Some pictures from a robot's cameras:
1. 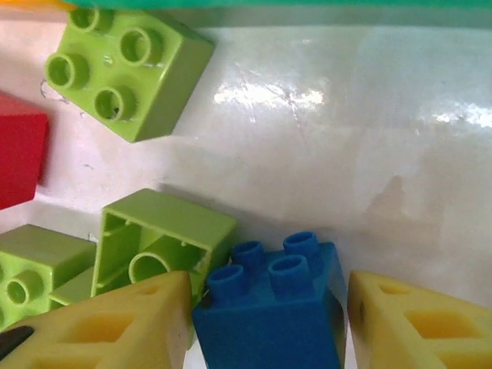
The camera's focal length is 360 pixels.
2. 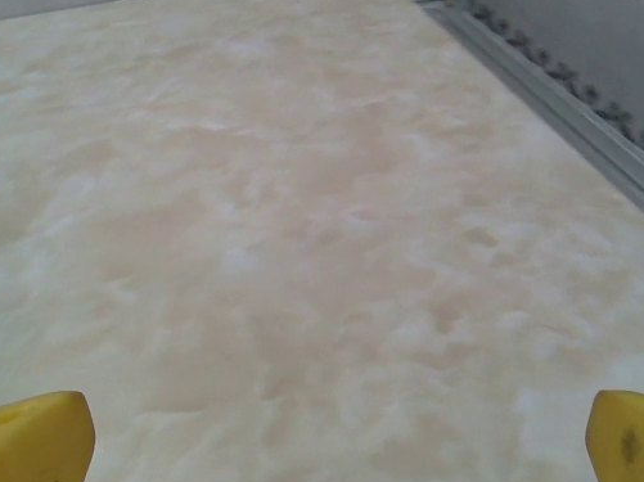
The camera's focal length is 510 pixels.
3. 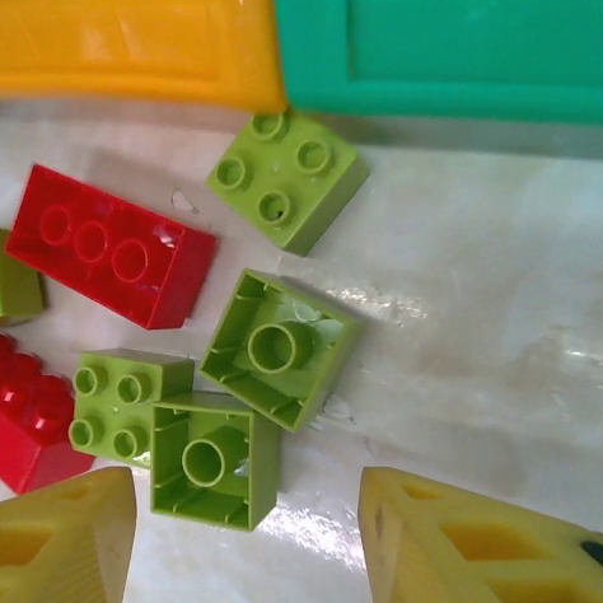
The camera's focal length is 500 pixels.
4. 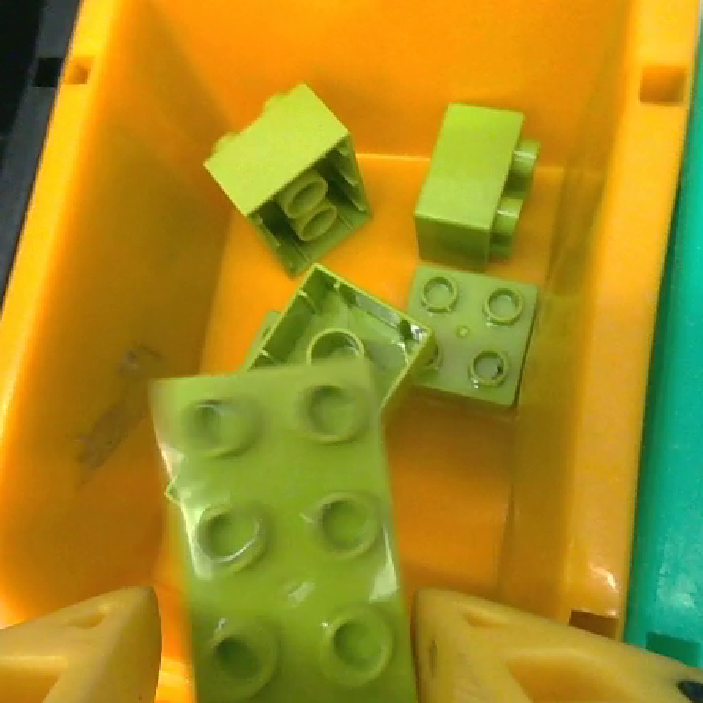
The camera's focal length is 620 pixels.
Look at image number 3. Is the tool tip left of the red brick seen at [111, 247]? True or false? false
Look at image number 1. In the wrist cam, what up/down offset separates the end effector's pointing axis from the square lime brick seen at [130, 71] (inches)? up by 2.0 inches
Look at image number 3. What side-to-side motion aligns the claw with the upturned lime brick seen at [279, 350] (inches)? right by 0.4 inches
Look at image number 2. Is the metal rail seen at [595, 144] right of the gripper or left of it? right
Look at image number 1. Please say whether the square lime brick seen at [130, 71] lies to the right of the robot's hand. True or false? false
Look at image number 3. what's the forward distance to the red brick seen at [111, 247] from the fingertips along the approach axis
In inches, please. 3.0 inches
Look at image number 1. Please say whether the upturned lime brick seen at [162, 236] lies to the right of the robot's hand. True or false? false
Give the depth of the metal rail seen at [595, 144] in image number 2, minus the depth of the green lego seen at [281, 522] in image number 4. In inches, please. 10.0 inches
